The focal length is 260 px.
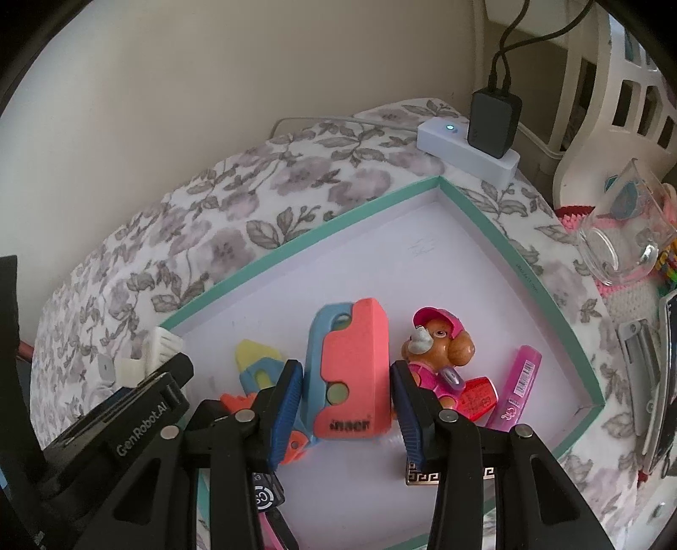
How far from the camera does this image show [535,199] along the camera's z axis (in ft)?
0.675

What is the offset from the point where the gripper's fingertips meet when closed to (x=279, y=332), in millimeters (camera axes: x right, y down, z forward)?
(-50, -10, 70)

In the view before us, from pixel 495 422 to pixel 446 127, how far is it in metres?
0.288

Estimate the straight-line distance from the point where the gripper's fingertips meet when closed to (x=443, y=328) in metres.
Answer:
0.062

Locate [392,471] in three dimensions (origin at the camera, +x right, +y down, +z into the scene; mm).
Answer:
(32, 114, 142)

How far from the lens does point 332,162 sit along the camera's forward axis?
276 mm

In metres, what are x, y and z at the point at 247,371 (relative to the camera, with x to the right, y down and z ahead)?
(-0.067, 0.052, 0.171)

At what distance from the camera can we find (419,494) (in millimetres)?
131

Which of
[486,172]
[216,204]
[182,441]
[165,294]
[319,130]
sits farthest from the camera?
[319,130]

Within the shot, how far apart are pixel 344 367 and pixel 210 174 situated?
0.380m

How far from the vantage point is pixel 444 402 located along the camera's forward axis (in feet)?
0.382

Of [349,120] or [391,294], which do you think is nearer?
[391,294]

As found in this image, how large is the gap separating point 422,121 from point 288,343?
332 millimetres

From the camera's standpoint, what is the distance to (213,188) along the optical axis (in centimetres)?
31.3

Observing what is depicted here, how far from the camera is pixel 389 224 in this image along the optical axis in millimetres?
218

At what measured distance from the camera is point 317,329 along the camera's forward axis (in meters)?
0.122

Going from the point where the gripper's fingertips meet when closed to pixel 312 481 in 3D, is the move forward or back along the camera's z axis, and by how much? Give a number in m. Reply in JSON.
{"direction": "forward", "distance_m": 0.019}

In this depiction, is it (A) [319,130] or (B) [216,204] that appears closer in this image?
(B) [216,204]

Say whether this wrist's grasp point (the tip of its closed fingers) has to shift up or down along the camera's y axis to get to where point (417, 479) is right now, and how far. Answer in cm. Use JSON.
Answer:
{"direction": "down", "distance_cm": 7.3}

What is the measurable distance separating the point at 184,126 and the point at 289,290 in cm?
35.1

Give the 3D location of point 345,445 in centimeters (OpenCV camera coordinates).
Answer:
(0.2, 9.9, 15.6)

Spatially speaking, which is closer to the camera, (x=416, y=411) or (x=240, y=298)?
(x=416, y=411)

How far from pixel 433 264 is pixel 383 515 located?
0.627ft

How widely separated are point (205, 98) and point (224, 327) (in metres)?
0.350

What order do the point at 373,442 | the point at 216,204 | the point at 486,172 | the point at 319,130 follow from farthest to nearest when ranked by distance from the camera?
the point at 319,130 → the point at 216,204 → the point at 486,172 → the point at 373,442

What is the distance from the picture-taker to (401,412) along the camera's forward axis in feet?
0.303

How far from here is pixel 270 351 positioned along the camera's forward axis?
0.595ft
